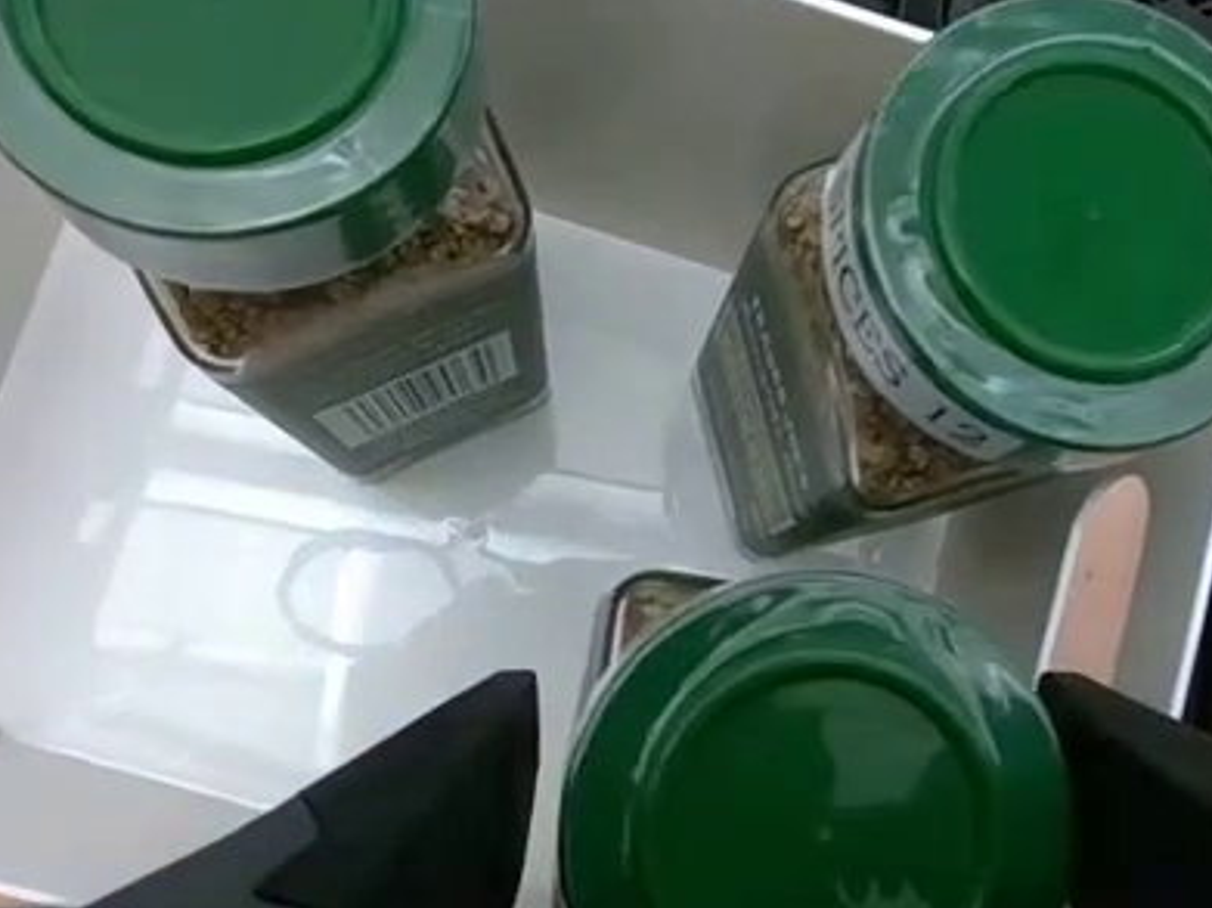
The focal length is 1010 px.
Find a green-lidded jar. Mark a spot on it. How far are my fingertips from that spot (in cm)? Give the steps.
Where the fingertips would meet: pixel (788, 705), depth ~ 10.9 cm
Green-lidded jar: pixel (816, 816), depth ~ 8.3 cm
Forward = object depth - fingertip depth = 8.3 - 10.9 = -2.6 cm
Right of the fingertips ~ 0.0 cm
Down from the fingertips ~ 0.5 cm
Total distance = sqrt(forward**2 + right**2 + down**2) = sqrt((-2.6)**2 + 0.0**2 + 0.5**2) = 2.6 cm
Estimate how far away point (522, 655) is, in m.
0.186
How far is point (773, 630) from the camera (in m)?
0.084
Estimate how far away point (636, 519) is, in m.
0.190
